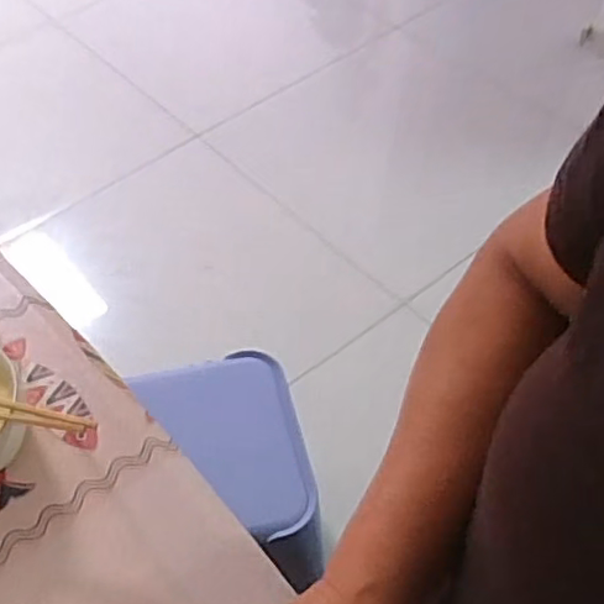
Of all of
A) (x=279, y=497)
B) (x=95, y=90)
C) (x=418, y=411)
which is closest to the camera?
(x=418, y=411)

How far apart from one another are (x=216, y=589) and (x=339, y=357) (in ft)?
3.052

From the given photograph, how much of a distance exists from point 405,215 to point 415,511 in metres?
2.021

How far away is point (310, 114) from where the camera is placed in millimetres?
2149

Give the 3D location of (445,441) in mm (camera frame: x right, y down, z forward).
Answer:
(67, 68, 343)

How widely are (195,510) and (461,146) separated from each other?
6.464ft

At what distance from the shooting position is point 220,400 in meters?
0.961

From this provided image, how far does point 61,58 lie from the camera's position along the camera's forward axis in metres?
2.045

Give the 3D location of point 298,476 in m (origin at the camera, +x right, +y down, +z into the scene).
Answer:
(-0.008, 0.227, 0.906)

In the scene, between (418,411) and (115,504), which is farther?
(115,504)

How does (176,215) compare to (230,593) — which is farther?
(176,215)

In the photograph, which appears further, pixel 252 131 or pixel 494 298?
pixel 252 131

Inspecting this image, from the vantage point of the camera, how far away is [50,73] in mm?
2035

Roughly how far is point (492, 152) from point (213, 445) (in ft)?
5.620

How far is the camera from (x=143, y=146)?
2172 mm

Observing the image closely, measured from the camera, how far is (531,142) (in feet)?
7.676

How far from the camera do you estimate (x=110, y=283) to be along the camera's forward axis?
1.656 metres

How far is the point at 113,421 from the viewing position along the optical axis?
24.21 inches

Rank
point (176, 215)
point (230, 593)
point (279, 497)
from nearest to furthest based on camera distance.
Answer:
point (230, 593) < point (279, 497) < point (176, 215)

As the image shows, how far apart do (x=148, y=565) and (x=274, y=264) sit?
1132mm

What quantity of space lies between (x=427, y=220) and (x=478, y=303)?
198.5 cm

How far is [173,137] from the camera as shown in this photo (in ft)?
7.197

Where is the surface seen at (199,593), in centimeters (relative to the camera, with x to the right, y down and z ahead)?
(-8.2, 23.3, 53.9)
